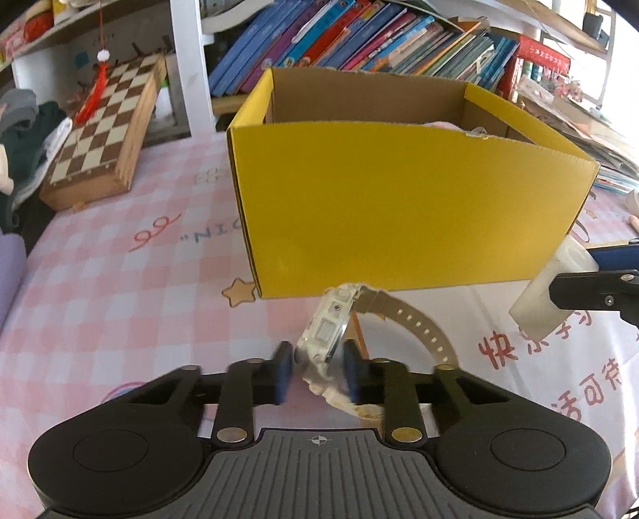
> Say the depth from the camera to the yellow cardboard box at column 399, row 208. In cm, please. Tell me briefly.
Roughly 14.9 centimetres.
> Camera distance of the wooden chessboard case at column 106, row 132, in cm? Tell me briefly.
28.3 centimetres from the camera.
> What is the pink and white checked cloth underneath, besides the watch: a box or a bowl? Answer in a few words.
A box
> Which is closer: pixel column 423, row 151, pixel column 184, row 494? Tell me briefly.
Closer: pixel column 184, row 494
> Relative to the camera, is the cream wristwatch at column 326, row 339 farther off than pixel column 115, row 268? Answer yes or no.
No
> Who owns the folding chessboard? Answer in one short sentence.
The photo can't tell us who owns it.
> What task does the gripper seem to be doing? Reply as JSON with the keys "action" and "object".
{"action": "picking up or placing", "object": "wristwatch"}
